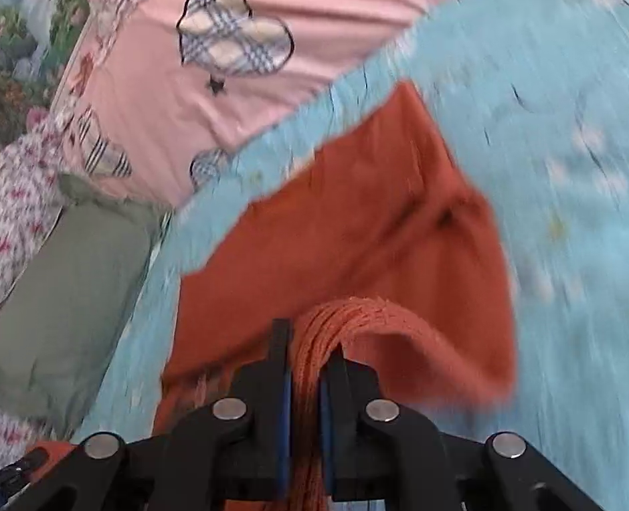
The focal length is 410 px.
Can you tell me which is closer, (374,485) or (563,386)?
(374,485)

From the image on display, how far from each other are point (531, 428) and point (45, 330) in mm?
902

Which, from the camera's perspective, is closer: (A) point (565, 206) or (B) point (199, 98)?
(A) point (565, 206)

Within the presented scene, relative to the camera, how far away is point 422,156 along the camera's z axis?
1.222 ft

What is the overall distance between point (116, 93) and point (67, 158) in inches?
13.21

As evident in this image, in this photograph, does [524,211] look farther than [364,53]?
No

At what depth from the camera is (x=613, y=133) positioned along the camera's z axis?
0.716ft

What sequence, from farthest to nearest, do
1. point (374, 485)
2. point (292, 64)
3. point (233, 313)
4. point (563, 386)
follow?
point (292, 64) > point (233, 313) > point (563, 386) > point (374, 485)

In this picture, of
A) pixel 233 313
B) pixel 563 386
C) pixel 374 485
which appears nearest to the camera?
pixel 374 485

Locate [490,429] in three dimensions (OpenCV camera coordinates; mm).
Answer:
(93, 92, 191)

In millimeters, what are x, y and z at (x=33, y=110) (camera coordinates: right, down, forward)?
(-979, -491, 1138)

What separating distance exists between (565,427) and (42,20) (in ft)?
4.36

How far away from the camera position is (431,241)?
300 millimetres

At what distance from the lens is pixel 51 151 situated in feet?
3.14

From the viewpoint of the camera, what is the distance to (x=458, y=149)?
356 mm

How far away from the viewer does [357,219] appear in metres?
0.41

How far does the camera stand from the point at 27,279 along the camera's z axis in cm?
79.5

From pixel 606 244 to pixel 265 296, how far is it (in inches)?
13.37

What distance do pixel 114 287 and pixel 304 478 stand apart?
898 millimetres

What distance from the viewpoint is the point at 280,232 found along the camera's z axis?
532 millimetres

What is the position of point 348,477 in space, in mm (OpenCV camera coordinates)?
(7, 41, 68)

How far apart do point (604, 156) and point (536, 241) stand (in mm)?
76

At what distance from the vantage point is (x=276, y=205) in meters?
0.59
